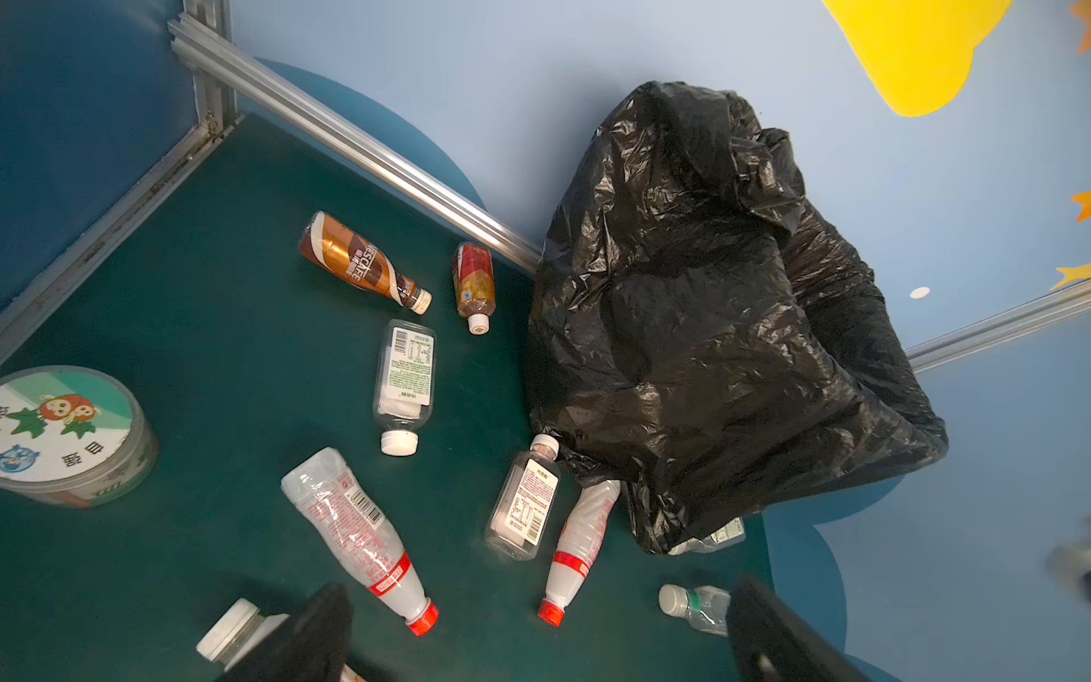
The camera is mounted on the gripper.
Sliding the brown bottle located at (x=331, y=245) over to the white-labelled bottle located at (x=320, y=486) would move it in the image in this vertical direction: down.
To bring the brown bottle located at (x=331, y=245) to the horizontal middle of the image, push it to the right.
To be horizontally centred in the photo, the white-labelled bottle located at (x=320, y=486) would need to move right.
